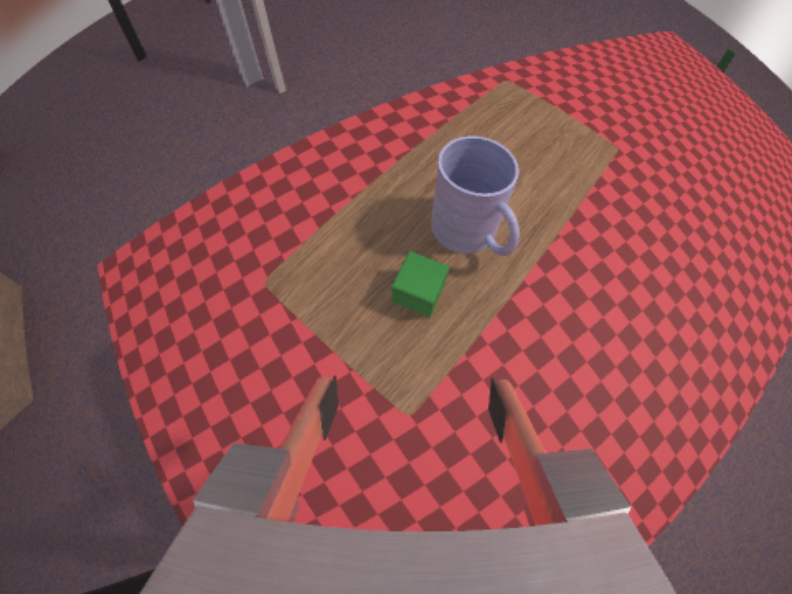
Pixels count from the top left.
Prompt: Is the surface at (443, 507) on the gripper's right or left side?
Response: right

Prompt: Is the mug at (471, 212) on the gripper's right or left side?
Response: right

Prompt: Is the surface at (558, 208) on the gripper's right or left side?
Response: right

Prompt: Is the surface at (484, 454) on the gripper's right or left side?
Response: right

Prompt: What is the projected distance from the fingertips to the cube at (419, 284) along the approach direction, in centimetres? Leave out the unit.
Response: 22.1

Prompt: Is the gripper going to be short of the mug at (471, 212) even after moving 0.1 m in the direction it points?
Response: yes

